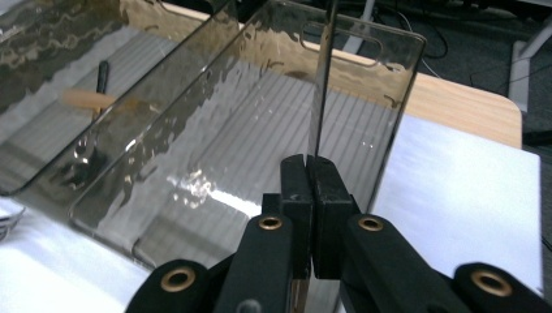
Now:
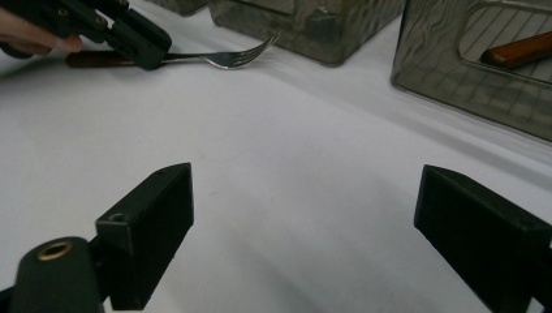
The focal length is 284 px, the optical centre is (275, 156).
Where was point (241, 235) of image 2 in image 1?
out of view
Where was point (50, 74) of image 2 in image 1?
out of view
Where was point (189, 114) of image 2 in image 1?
out of view
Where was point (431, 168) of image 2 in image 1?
on the gripper
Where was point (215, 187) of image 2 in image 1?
out of view
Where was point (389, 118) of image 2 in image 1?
[120, 299]
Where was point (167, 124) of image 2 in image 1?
out of view
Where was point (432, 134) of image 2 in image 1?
out of view
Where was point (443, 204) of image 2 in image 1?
on the gripper
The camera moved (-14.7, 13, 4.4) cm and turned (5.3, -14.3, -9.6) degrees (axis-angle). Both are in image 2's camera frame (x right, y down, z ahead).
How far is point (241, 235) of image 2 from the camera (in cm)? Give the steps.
In image 1: out of view, so can't triangulate
Estimated depth: about 13.7 cm
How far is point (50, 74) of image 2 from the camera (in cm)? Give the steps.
In image 1: out of view, so can't triangulate
Estimated depth: about 26.1 cm
